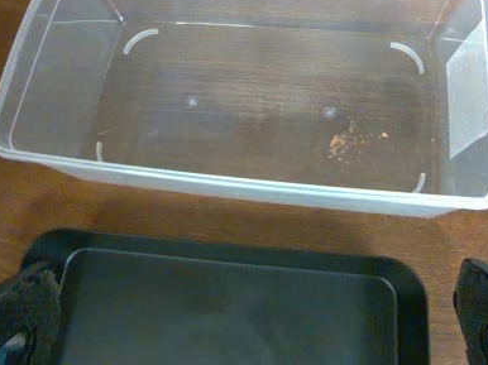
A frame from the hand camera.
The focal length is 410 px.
Estimate the left/right move needed to align the gripper with the black tray at pixel <171, 301>. Report lengths in centimetres. Answer: left 6.5 centimetres
Does the TCP fall short of the black tray at pixel <171, 301> after 20 centimetres along its heading? Answer: nope
For alignment with the black tray at pixel <171, 301>, how much vertical motion in the tool frame does the gripper need (centimetres)? Answer: down 16.6 centimetres
